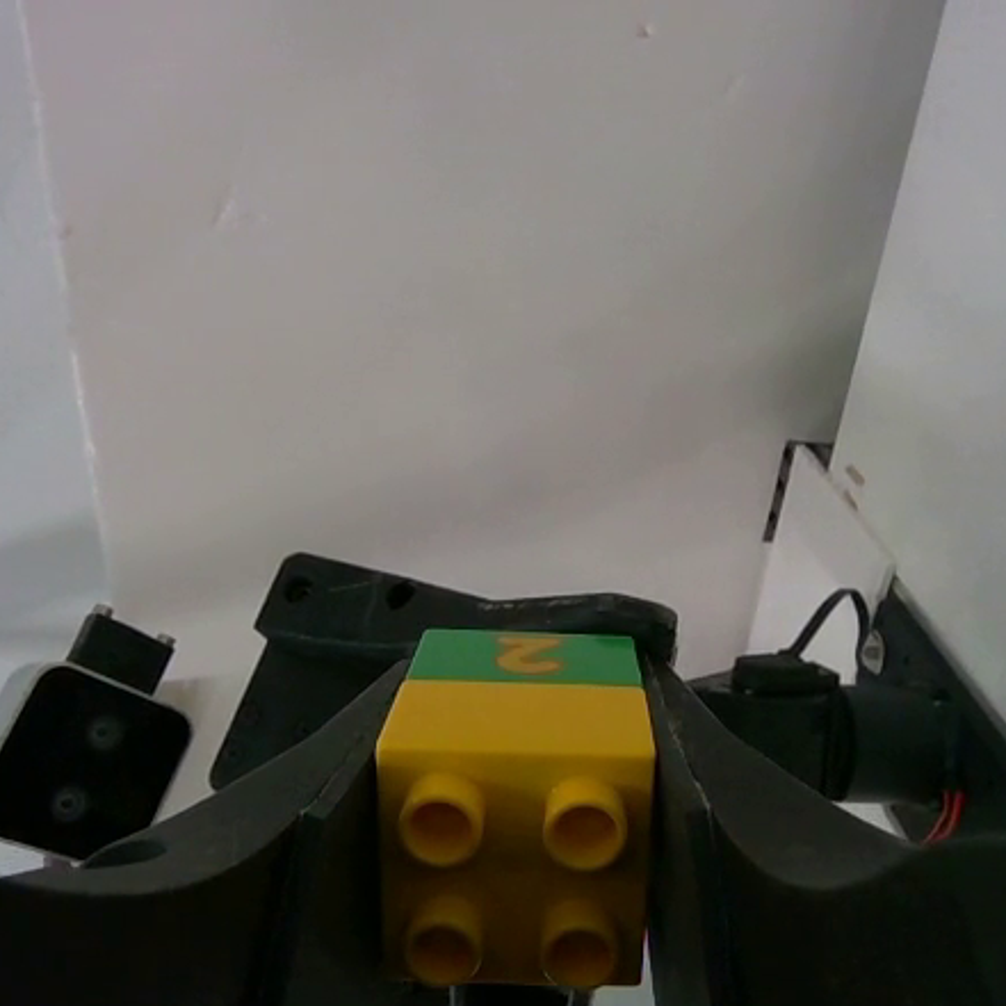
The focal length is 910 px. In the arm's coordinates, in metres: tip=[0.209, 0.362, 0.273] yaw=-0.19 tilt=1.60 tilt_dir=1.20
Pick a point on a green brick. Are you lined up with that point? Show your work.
Green brick: pixel (521, 658)
Spot straight below the gripper: right of the image
Gap right in the image ≈ 0.019 m, ignoring height (the point only appears left of the landing spot because of the viewpoint)
Gap up in the image ≈ -0.017 m
Image right, in the arm's axes = (cos(yaw), sin(yaw)) = (cos(-0.19), sin(-0.19)) = (0.982, -0.189)
Image up, in the arm's axes = (-sin(yaw), cos(yaw)) = (0.189, 0.982)
Move = gap right × image right + gap up × image up = 0.019 × (0.982, -0.189) + (-0.017) × (0.189, 0.982) = (0.015, -0.020) m
New position = tip + move = (0.209, 0.362) + (0.015, -0.020) = (0.224, 0.342) m
Length of the move = √(0.015² + (-0.020)²) = 0.025 m
Lined up (within 0.02 m)? 0.025 ≥ 0.02, so no
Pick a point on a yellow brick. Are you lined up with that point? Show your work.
Yellow brick: pixel (516, 813)
Spot straight below the gripper: right of the image
Gap right in the image ≈ 0.024 m, ignoring height (the point only appears left of the landing spot because of the viewpoint)
Gap up in the image ≈ -0.044 m
Image right, in the arm's axes = (cos(yaw), sin(yaw)) = (cos(-0.19), sin(-0.19)) = (0.982, -0.189)
Image up, in the arm's axes = (-sin(yaw), cos(yaw)) = (0.189, 0.982)
Move = gap right × image right + gap up × image up = 0.024 × (0.982, -0.189) + (-0.044) × (0.189, 0.982) = (0.015, -0.048) m
New position = tip + move = (0.209, 0.362) + (0.015, -0.048) = (0.224, 0.314) m
Length of the move = √(0.015² + (-0.048)²) = 0.050 m
Lined up (within 0.02 m)? 0.050 ≥ 0.02, so no
